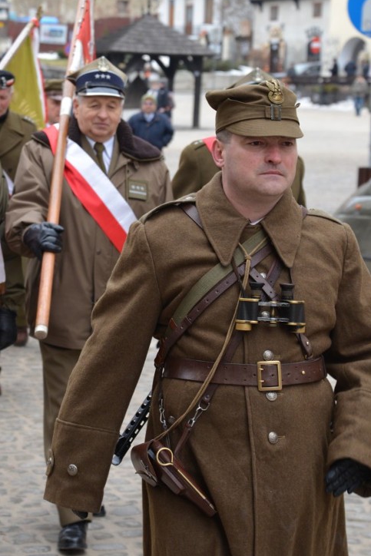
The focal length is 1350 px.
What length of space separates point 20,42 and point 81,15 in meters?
3.67

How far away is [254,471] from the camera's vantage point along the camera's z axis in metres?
3.43

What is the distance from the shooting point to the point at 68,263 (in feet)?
19.8

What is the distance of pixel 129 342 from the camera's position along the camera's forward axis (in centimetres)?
359

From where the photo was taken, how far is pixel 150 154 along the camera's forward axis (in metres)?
6.30

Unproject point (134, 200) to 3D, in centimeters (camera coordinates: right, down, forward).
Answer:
(-23, -36, 616)

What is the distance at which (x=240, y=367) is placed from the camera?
137 inches

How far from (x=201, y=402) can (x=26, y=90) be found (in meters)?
8.41

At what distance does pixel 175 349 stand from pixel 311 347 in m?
0.35

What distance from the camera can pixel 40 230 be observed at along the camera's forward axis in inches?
223

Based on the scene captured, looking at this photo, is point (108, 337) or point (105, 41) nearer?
point (108, 337)

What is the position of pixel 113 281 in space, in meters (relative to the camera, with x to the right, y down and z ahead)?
(-0.19, 0.01, 3.64)

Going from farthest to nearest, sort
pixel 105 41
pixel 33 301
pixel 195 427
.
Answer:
1. pixel 105 41
2. pixel 33 301
3. pixel 195 427

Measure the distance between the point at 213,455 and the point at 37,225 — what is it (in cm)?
245

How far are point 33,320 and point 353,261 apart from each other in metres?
2.69

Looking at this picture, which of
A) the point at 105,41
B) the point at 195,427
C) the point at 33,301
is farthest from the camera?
the point at 105,41

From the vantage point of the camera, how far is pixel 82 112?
616 cm

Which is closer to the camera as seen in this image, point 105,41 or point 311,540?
point 311,540

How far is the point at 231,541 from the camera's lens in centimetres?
340

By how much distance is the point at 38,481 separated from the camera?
6.99 m

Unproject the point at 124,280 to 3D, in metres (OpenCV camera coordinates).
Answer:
(-0.16, 0.01, 3.59)

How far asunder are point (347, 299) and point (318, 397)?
28cm
